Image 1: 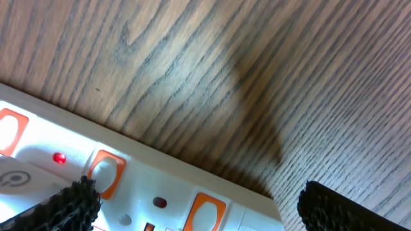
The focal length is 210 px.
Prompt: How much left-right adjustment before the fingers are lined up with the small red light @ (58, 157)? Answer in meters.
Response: Left by 0.072 m.

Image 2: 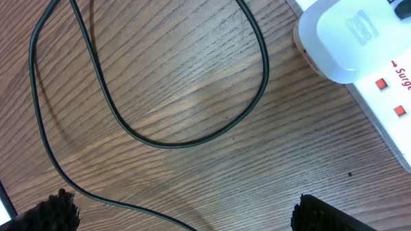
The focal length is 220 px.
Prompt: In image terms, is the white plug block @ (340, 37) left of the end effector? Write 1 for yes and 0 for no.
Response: 0

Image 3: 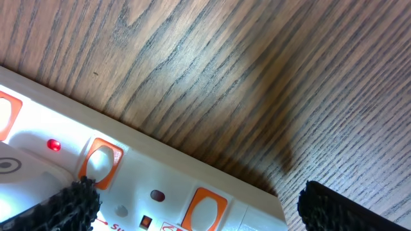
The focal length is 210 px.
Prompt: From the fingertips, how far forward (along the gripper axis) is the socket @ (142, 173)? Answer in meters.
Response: 0.005 m.

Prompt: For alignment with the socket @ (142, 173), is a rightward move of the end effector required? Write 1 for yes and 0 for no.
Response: 0

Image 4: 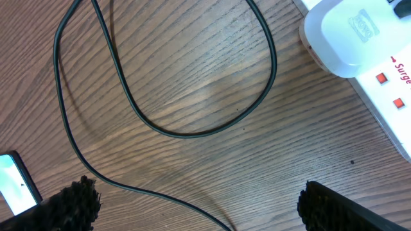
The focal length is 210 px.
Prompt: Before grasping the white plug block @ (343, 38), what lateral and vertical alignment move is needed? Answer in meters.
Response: Right by 0.079 m, then up by 0.062 m.

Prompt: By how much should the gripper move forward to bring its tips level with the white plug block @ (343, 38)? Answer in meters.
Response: 0.052 m.

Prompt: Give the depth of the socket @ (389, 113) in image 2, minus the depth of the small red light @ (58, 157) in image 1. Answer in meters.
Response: 0.047 m.

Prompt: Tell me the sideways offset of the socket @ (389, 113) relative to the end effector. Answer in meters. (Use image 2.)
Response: Right by 0.134 m.

